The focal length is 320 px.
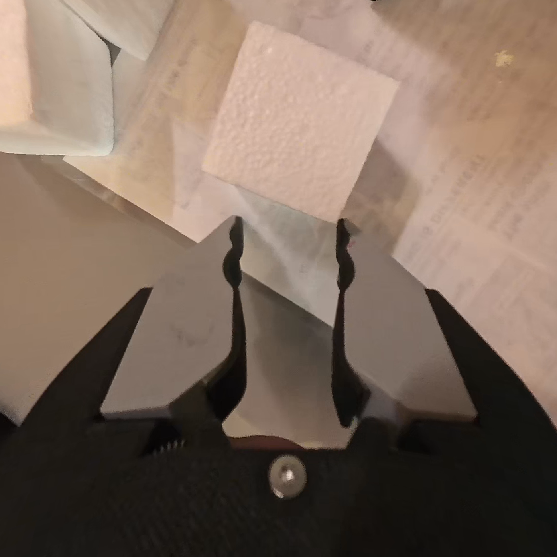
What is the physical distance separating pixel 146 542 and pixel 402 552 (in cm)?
3.4

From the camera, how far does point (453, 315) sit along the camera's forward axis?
84mm

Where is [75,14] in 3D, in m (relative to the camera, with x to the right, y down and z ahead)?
(-0.075, -0.099, 0.114)

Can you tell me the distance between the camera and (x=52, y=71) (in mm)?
108

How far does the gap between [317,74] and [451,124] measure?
0.077 metres

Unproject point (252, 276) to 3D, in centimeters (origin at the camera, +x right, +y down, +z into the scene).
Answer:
(-1.2, -0.3, 15.7)

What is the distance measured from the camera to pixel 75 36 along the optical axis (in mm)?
116

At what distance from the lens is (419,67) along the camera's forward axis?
131 millimetres

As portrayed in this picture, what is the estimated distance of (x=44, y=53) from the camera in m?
0.103

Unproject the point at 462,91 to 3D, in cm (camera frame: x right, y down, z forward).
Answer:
(8.1, -8.3, 13.1)

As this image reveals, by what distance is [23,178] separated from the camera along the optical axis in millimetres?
153

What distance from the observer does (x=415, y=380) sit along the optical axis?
0.227ft

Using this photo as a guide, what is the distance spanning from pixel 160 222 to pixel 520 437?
0.150m

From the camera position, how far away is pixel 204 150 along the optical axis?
14.6cm

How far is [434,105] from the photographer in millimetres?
133
